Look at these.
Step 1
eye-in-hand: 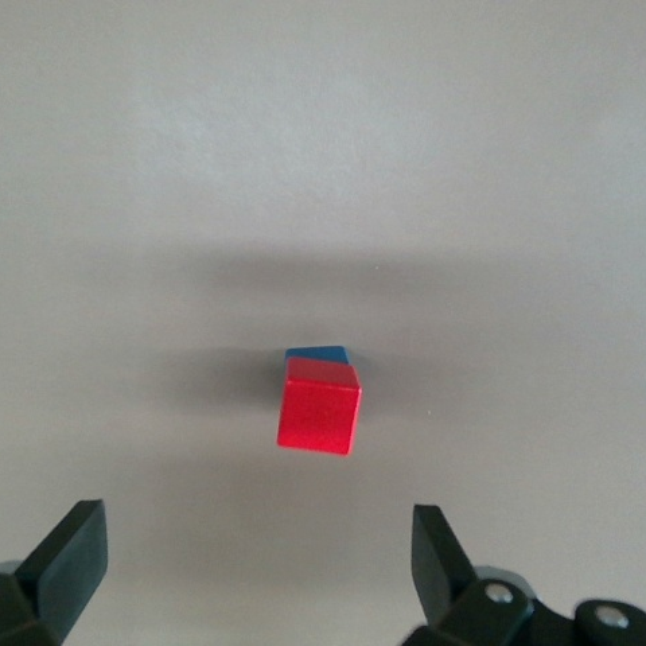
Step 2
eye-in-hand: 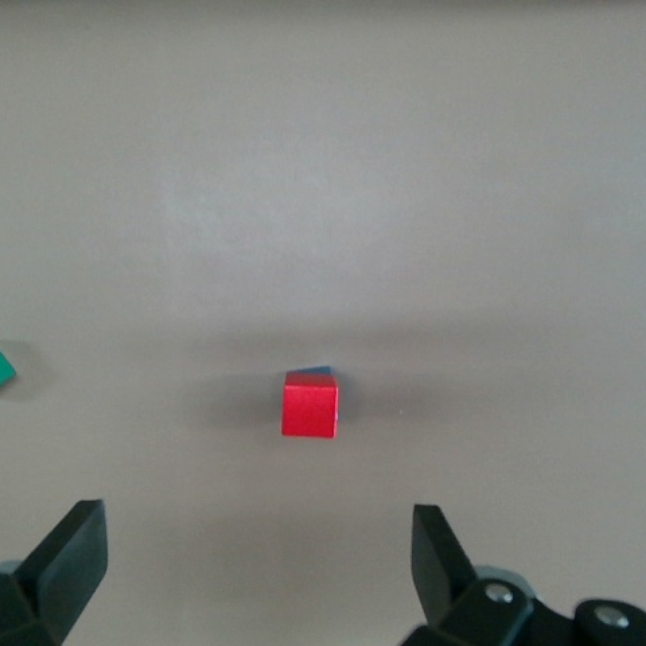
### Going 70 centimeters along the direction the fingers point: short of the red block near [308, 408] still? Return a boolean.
False

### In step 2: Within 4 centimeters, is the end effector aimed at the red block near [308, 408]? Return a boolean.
False

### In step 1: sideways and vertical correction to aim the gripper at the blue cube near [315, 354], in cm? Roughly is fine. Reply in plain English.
Needs 3 centimeters to the right and 1 centimeter up to point at the blue cube near [315, 354].

